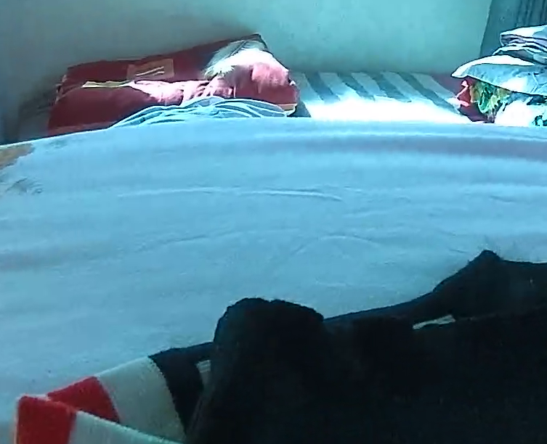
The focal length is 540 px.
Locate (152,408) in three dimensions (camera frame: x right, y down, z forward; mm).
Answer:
(-44, 63, 179)

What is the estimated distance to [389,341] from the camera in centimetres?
20.3

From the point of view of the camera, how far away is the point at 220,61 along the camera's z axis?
1485mm

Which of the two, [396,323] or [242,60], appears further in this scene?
[242,60]

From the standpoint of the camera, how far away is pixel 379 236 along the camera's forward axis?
0.959 feet

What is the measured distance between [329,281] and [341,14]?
1687mm

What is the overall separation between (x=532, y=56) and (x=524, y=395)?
1320 millimetres

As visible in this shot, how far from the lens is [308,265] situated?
0.268m

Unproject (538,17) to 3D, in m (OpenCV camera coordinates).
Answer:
(0.907, -0.797, 1.709)

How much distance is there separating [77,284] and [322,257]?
126 millimetres

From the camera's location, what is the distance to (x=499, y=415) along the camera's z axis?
169 mm

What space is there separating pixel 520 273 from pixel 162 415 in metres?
0.184

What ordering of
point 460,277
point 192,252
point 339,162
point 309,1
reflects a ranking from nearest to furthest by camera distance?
point 460,277, point 192,252, point 339,162, point 309,1

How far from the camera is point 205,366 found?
0.194 m

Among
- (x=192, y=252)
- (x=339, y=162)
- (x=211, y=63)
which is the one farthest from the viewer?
(x=211, y=63)

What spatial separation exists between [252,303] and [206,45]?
5.271 ft

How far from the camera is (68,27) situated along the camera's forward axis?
5.330ft

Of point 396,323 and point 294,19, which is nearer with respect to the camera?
point 396,323

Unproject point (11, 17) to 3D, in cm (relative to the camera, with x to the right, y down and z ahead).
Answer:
(-88.1, -71.5, 156.8)

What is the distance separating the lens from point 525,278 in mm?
248

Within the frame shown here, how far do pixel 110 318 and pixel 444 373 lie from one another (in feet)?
0.486

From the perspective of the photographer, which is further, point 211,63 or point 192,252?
point 211,63

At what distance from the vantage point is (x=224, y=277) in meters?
0.262
